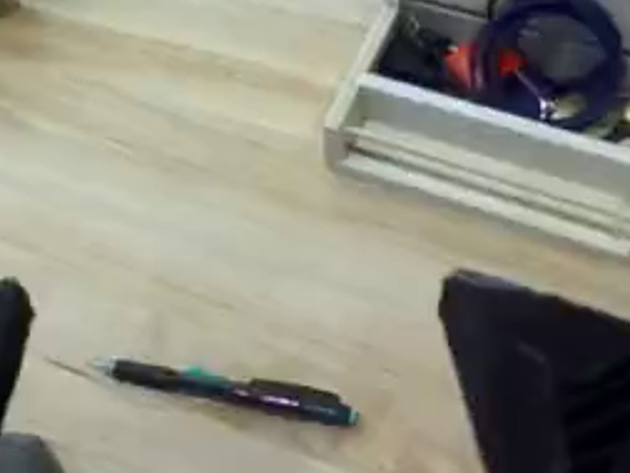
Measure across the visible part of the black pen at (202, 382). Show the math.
True span ≈ 13.2 cm
Edge pixels: (111, 364), (358, 413)
Span in pixels = √((358 - 111)² + (413 - 364)²) = 252 px
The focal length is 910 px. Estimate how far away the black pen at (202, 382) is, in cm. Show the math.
Depth = focal length × true span / span in pixels = 910 × 13.2 / 252 = 47.7 cm
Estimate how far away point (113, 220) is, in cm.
54.3
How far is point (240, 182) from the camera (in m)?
0.545
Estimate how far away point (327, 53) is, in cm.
58.6
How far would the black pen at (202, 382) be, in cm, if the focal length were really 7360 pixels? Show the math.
Depth = focal length × true span / span in pixels = 7360 × 13.2 / 252 = 385.5 cm
